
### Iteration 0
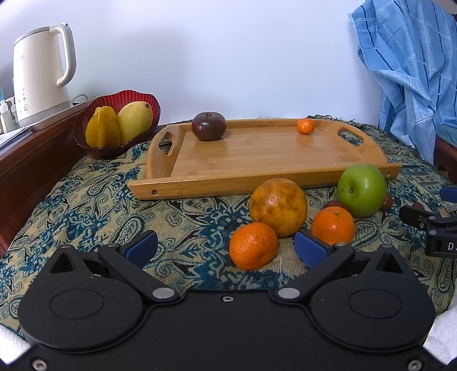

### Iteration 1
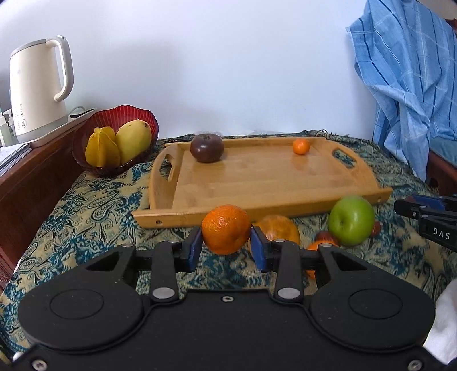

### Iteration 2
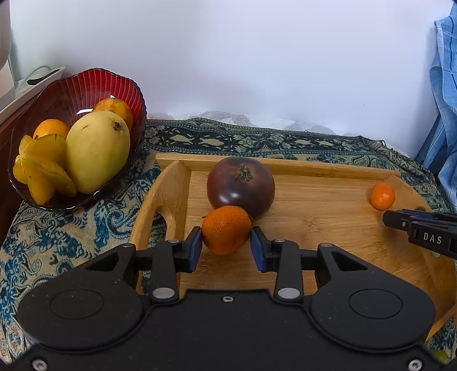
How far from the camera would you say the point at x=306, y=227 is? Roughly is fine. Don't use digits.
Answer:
twenty-one centimetres
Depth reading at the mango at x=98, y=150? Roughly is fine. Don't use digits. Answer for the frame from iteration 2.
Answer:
eighteen centimetres
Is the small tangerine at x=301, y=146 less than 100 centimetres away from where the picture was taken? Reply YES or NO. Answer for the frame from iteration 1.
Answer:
YES
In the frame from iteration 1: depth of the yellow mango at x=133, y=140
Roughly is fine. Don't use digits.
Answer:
thirty-nine centimetres
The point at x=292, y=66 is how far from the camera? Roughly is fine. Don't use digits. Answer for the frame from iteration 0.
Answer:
fifty-eight centimetres
